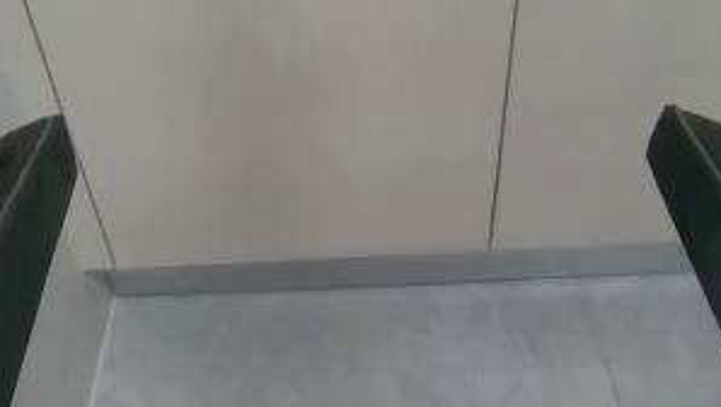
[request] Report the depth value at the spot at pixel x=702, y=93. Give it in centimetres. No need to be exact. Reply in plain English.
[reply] The estimated depth of the spot at pixel x=702, y=93 from the camera is 72 centimetres.
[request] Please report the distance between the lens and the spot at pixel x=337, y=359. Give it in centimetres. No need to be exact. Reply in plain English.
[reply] Looking through the camera, the spot at pixel x=337, y=359 is about 86 centimetres away.
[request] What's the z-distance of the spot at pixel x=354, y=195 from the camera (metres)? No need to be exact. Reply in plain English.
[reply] Seen from the camera, the spot at pixel x=354, y=195 lies at a depth of 0.77 metres.
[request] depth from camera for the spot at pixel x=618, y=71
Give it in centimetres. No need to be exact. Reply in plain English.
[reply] The spot at pixel x=618, y=71 lies at roughly 70 centimetres from the camera.
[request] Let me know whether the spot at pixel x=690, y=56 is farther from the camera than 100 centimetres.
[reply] No
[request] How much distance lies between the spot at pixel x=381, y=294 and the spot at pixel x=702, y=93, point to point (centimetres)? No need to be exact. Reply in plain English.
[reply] Straight-line distance, the spot at pixel x=381, y=294 to the spot at pixel x=702, y=93: 41 centimetres.
